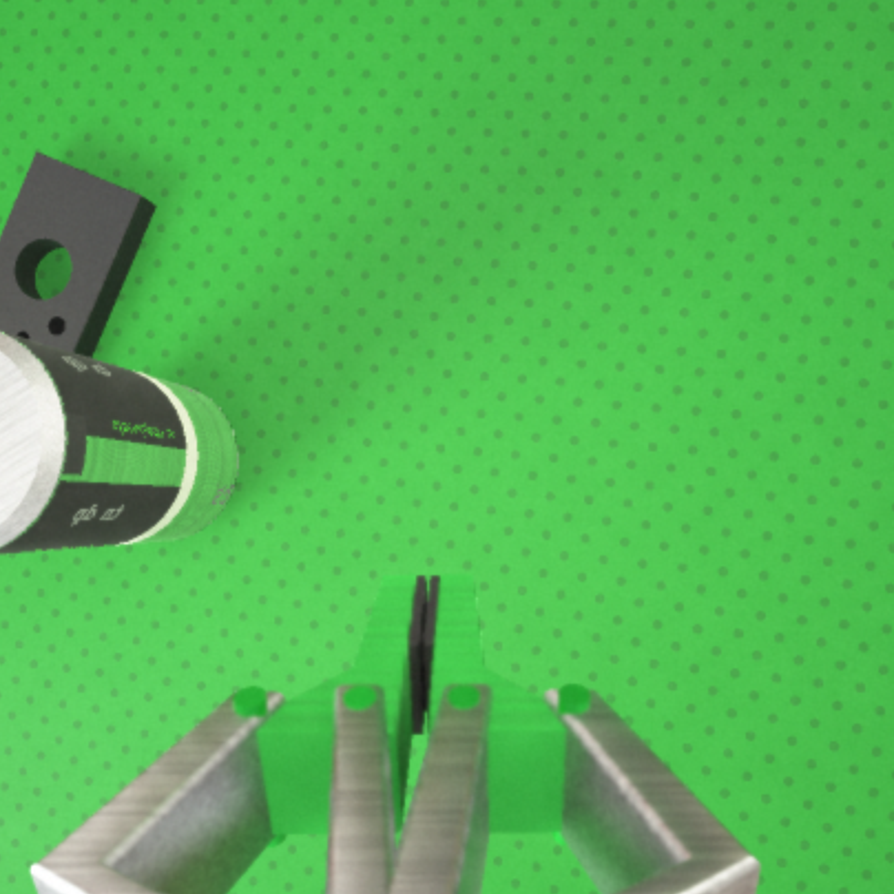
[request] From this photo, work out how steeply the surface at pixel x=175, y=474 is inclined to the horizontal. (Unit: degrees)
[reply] 90 deg.
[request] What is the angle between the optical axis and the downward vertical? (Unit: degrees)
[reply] 11 deg.
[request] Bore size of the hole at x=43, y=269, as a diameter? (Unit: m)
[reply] 0.026 m.
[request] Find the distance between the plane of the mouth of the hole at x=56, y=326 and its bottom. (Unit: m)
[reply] 0.009 m.
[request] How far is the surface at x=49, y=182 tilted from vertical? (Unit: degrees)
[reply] 90 deg.
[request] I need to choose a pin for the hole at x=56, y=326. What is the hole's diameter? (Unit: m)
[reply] 0.008 m.
